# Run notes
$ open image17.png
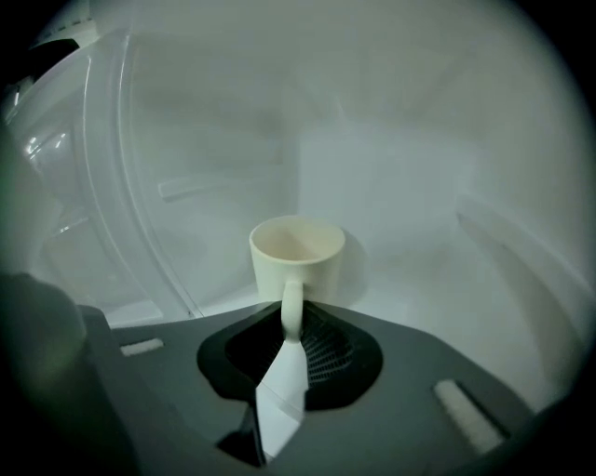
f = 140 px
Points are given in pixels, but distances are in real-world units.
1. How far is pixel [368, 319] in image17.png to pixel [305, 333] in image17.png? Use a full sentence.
Pixel [368, 319] in image17.png and pixel [305, 333] in image17.png sit about 4.8 cm from each other.
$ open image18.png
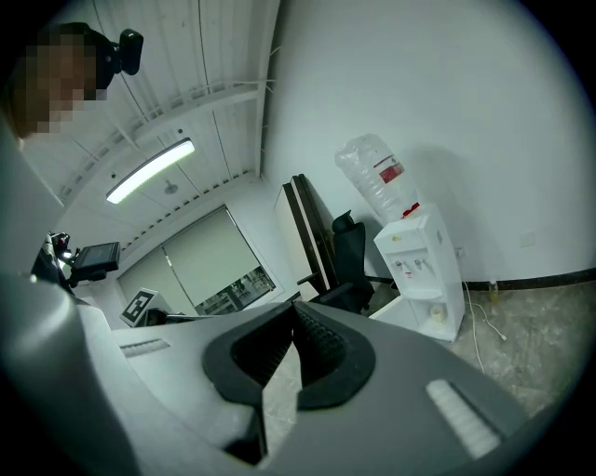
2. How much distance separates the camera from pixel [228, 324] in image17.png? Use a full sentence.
The depth at pixel [228, 324] in image17.png is 6.4 cm.
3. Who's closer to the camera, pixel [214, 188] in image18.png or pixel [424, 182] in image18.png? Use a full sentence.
Between pixel [214, 188] in image18.png and pixel [424, 182] in image18.png, the one closer to the camera is pixel [424, 182] in image18.png.
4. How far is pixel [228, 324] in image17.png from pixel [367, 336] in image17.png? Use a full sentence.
The segment joining pixel [228, 324] in image17.png and pixel [367, 336] in image17.png has a length of 7.2 cm.
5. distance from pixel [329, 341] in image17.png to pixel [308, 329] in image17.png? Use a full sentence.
A string stretched from pixel [329, 341] in image17.png to pixel [308, 329] in image17.png would measure 2.6 cm.
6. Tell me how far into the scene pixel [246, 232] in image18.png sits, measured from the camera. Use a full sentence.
Relative to the camera, pixel [246, 232] in image18.png sits at a depth of 263.3 cm.
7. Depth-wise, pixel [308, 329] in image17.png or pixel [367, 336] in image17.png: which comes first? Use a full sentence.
Comparing pixel [308, 329] in image17.png and pixel [367, 336] in image17.png, the smaller distance from the camera belongs to pixel [367, 336] in image17.png.
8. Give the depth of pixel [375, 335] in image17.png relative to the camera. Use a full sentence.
Relative to the camera, pixel [375, 335] in image17.png sits at a depth of 5.6 cm.
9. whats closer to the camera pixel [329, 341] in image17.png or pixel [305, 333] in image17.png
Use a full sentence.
Between pixel [329, 341] in image17.png and pixel [305, 333] in image17.png, the lens is nearest to pixel [329, 341] in image17.png.
